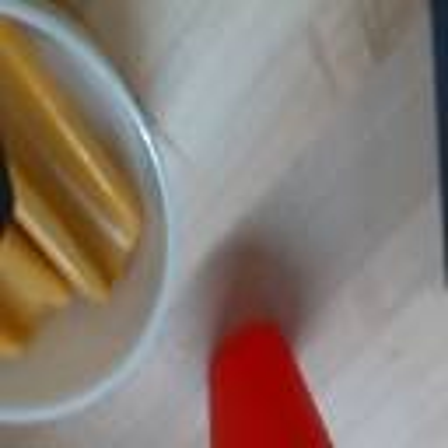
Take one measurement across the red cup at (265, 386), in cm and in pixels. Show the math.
Real span ~ 5.0 cm
Opposite edges: (211, 386), (306, 386)
Span in the image = 306 - 211 = 95 px
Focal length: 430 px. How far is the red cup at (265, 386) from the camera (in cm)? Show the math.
Distance from the camera = focal length * real span / span in the image = 430 * 5.0 / 95 = 22.6 cm
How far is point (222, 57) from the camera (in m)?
0.19
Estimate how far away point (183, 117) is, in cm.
19.6
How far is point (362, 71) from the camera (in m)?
0.20
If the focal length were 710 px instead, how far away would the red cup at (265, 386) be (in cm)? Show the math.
Distance from the camera = focal length * real span / span in the image = 710 * 5.0 / 95 = 37.4 cm
